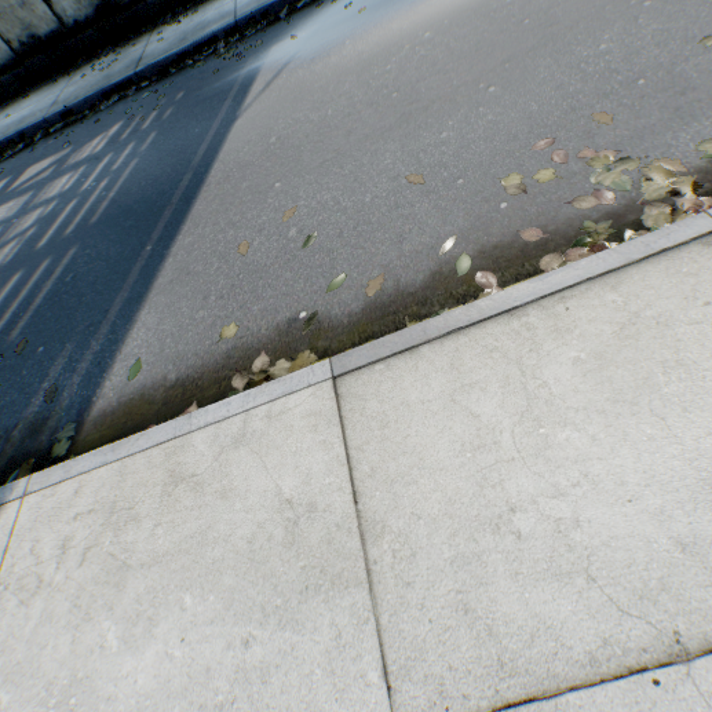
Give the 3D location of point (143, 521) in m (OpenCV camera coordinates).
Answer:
(-0.97, 0.76, 2.11)

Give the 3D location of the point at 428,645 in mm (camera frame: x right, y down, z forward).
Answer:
(236, 915, 1428)

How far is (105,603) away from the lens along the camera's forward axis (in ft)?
6.39

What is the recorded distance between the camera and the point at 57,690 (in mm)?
1814

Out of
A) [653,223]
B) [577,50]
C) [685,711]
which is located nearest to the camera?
[685,711]

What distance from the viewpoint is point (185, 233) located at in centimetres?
399

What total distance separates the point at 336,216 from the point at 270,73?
12.0ft

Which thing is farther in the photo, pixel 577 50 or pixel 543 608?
pixel 577 50

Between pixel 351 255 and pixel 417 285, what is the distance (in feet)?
2.00

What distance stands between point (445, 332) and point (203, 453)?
132 centimetres

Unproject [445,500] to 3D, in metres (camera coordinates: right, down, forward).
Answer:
(0.34, 0.54, 1.65)

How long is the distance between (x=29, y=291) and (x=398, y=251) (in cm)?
382

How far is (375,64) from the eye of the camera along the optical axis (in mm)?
4665

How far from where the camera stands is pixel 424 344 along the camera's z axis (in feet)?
6.84

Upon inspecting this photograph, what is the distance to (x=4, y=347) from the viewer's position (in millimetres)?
3966

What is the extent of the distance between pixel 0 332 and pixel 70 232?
1394 millimetres

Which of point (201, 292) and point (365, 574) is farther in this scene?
point (201, 292)

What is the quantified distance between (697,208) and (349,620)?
8.30ft

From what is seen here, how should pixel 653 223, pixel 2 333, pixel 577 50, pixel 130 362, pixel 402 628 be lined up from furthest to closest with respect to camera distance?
pixel 2 333 > pixel 577 50 > pixel 130 362 > pixel 653 223 > pixel 402 628

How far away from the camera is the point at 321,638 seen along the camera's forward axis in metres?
1.56

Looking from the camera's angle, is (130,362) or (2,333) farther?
(2,333)

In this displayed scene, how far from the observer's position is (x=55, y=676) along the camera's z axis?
1.85 metres

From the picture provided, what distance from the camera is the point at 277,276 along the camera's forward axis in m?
3.14
